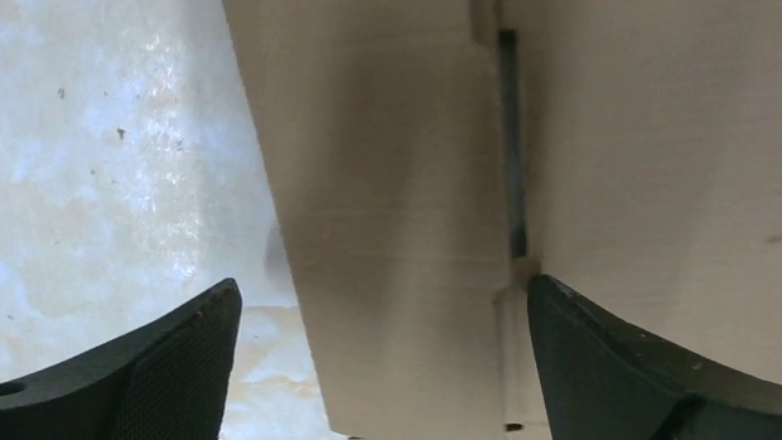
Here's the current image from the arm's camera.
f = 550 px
Q: Estimate the camera's range to the box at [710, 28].
A: That's 5.0 inches.
Q: To center the gripper on the box, go left or right?
A: It's right for the box.
